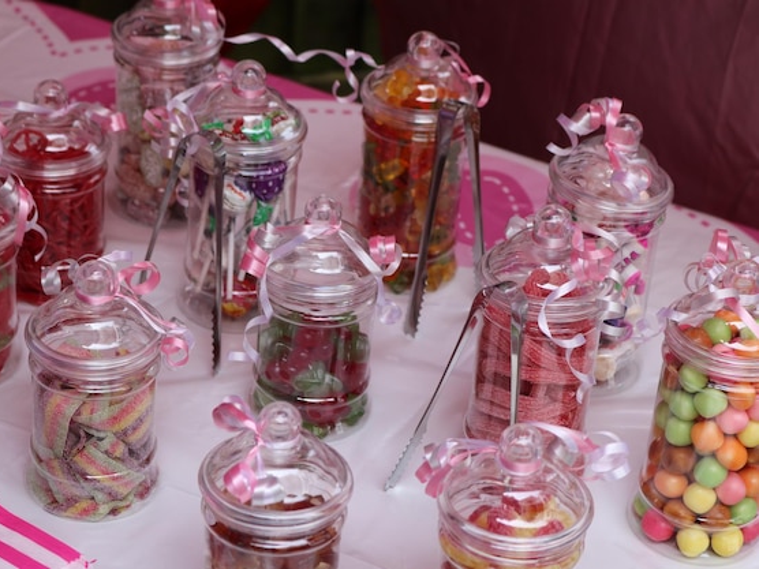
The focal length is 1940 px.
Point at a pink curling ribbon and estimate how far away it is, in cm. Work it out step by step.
Location: (571, 441)
Edges: (418, 468), (628, 452)
Size in the image = √((628 - 418)² + (468 - 452)²) = 211 px
Real size ≈ 13.2 cm
Depth = focal length × real size / size in the image = 1940 × 13.2 / 211 = 121.4 cm
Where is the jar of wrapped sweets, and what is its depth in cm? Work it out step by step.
Location: (614, 216)
Edges: (604, 98), (631, 380)
Size in the image = √((631 - 604)² + (380 - 98)²) = 283 px
Real size ≈ 20.6 cm
Depth = focal length × real size / size in the image = 1940 × 20.6 / 283 = 141.2 cm
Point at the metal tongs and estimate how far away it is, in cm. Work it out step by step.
Location: (219, 219)
Edges: (191, 134), (216, 371)
Size in the image = √((216 - 191)² + (371 - 134)²) = 238 px
Real size ≈ 17.1 cm
Depth = focal length × real size / size in the image = 1940 × 17.1 / 238 = 139.4 cm
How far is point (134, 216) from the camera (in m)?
1.601
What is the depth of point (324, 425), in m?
1.352
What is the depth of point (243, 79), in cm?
141.8
